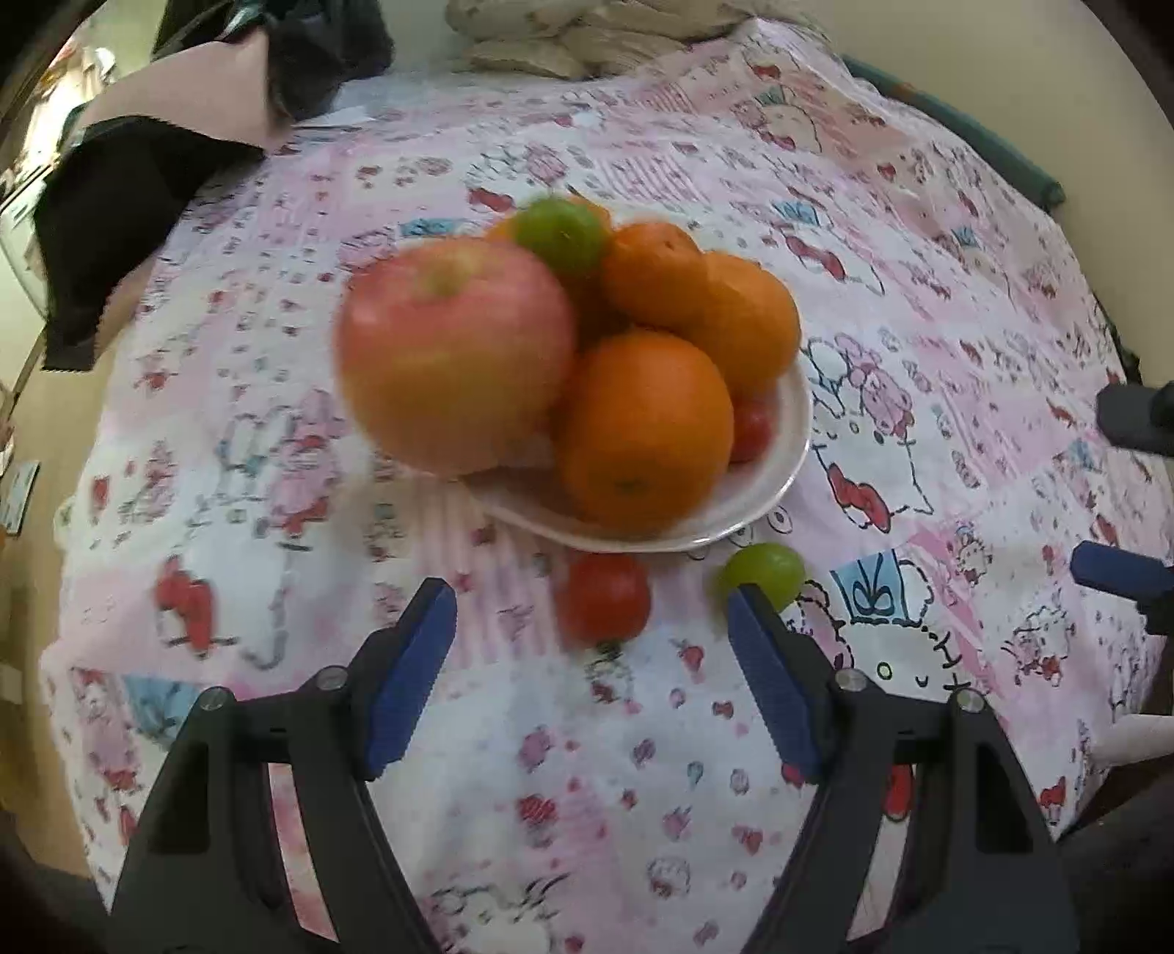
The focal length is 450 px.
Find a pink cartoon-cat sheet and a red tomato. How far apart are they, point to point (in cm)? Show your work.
Pink cartoon-cat sheet: at (569, 803), depth: about 12.8 cm
Red tomato: at (605, 597), depth: about 15.2 cm
Gap across the image: about 7.5 cm
Depth gap = 15.2 - 12.8 = 2.4 cm
Straight-line distance = sqrt(gap across the image^2 + depth gap^2) = sqrt(7.5^2 + 2.4^2) = 7.9 cm
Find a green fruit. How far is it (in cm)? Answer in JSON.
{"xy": [776, 568], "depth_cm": 16.0}
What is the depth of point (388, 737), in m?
0.066
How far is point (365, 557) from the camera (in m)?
0.166
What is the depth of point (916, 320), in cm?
28.8
